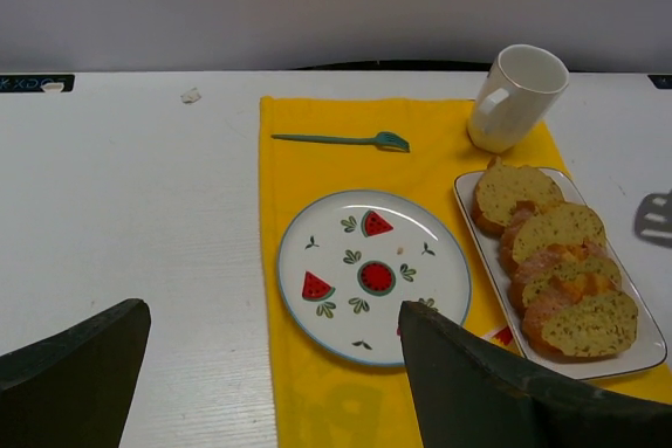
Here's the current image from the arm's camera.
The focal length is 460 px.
**Question:** Tell me how wide the white cup at (527, 76) is.
**Answer:** Approximately 0.081 metres.

**Question:** What is the depth value of the round watermelon-patterned plate at (361, 252)?
**Answer:** Approximately 0.501 metres.

